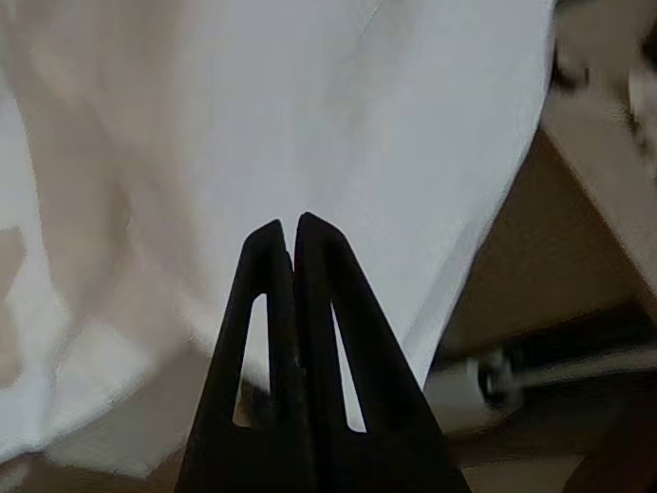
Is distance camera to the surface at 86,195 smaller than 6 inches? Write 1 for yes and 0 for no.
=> 0
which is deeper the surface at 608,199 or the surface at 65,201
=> The surface at 608,199.
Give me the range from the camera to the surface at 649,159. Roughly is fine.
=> 28 inches.
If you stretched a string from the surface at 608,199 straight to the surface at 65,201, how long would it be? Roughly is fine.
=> 22 inches.
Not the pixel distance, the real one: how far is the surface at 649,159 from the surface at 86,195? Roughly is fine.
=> 24 inches.
